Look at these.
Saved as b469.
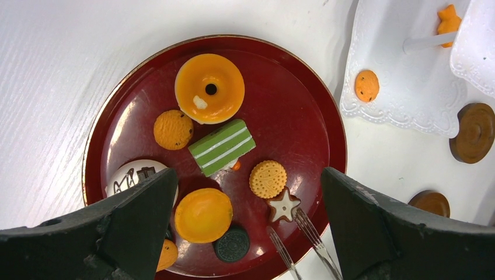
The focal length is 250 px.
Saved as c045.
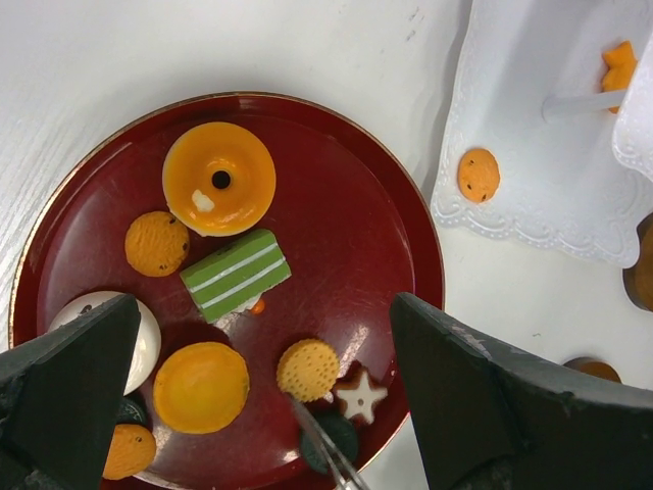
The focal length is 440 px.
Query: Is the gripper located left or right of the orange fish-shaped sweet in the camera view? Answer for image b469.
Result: left
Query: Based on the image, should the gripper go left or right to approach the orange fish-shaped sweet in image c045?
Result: right
